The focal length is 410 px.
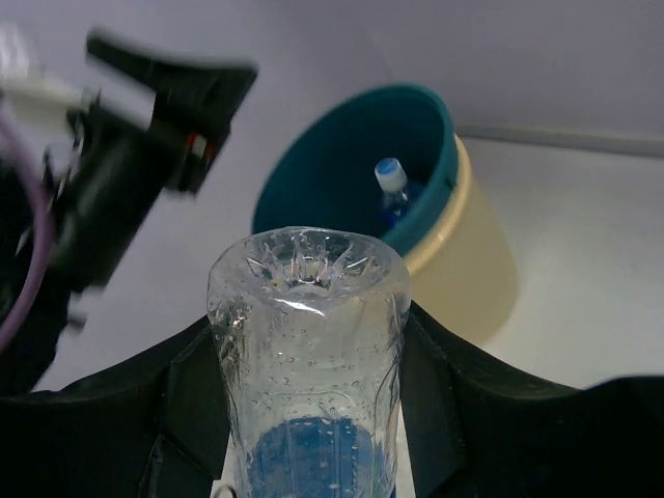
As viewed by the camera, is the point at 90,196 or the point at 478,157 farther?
the point at 478,157

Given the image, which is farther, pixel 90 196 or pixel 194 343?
pixel 90 196

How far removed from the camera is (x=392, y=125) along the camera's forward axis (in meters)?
0.481

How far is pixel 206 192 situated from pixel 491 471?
65.0 centimetres

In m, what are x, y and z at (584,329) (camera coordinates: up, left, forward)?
(-0.090, -0.290, 0.471)

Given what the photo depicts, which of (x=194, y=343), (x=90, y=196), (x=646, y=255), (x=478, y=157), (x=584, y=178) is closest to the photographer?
(x=194, y=343)

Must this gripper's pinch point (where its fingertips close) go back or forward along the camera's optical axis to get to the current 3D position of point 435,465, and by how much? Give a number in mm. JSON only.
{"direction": "back", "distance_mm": 62}

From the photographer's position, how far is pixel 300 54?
0.673m

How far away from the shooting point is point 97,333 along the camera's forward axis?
626 millimetres

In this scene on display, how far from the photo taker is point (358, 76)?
750 mm

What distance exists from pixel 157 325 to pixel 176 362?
0.654 metres

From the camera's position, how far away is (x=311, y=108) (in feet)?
2.351

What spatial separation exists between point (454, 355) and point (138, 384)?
0.064 metres

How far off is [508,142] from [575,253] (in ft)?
0.802

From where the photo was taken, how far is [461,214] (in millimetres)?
373

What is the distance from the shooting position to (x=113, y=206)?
0.268 m

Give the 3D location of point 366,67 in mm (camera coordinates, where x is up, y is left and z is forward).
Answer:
(340, -60, 755)

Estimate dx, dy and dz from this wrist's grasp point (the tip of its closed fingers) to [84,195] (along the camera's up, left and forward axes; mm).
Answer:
(55, 153, 109)

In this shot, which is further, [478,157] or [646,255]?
[478,157]

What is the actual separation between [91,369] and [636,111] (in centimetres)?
85.5

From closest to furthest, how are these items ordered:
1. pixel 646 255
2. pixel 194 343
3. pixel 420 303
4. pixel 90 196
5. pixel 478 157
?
pixel 194 343 < pixel 90 196 < pixel 420 303 < pixel 646 255 < pixel 478 157

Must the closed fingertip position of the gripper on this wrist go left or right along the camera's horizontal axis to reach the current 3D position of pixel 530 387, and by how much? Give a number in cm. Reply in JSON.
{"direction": "right", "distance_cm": 3.8}

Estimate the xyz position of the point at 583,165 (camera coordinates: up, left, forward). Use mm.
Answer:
(123, -355, 577)

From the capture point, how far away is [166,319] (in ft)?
2.245

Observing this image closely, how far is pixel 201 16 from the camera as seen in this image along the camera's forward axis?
572mm

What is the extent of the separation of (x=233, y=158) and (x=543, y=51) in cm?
46.6

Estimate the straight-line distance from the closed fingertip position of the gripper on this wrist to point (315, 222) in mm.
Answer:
400
